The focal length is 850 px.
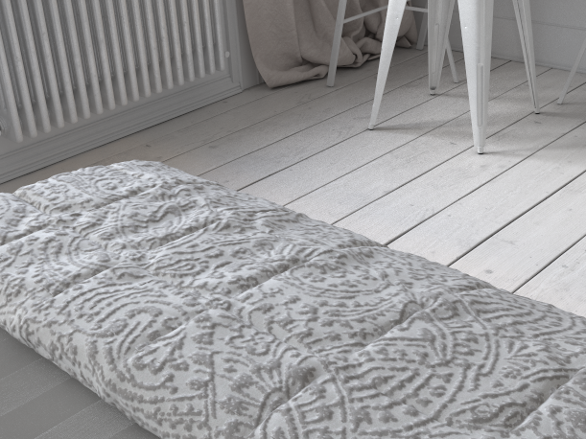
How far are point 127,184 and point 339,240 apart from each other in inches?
12.1

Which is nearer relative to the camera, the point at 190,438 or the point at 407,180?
the point at 190,438

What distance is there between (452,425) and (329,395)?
0.31 ft

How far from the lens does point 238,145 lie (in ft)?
8.93

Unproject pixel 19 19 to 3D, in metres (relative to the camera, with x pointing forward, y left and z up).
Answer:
(2.39, 0.78, 0.57)

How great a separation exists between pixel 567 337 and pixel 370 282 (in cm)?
18

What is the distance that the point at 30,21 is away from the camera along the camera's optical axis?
2375 mm

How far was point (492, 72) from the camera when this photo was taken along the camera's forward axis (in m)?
3.22

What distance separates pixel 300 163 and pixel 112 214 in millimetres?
1614

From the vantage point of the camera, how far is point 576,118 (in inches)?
109

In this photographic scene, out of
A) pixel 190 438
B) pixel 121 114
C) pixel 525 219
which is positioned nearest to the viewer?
pixel 190 438

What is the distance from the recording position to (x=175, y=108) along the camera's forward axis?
2991mm

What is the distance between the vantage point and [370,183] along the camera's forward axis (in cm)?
241

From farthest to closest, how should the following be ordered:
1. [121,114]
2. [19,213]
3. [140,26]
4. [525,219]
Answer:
[121,114] → [140,26] → [525,219] → [19,213]

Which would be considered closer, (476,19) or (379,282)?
(379,282)

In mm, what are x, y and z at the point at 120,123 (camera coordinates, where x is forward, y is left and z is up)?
(2851, 583, 326)

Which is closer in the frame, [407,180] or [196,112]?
[407,180]

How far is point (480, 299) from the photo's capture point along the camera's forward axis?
0.78 meters

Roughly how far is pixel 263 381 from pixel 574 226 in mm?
1622

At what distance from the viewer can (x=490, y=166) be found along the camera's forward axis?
97.2 inches

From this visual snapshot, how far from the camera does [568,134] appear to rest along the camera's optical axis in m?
2.65

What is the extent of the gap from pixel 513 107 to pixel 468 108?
0.48ft

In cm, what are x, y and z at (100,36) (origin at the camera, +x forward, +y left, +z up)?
(256, 59, 55)
